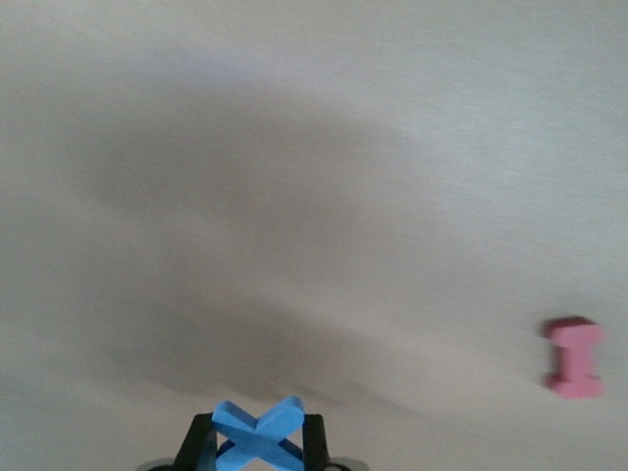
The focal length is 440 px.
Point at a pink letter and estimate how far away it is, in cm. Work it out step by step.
Pixel: (576, 357)
Edge pixels: (574, 398), (576, 317)
Size in the image = √((576 - 574)² + (398 - 317)²) = 81 px
Physical size ≈ 3.3 cm
Depth = focal length · physical size / size in the image = 440 · 3.3 / 81 = 17.9 cm
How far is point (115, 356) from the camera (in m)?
0.198
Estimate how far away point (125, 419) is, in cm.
20.8
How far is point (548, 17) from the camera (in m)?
0.141
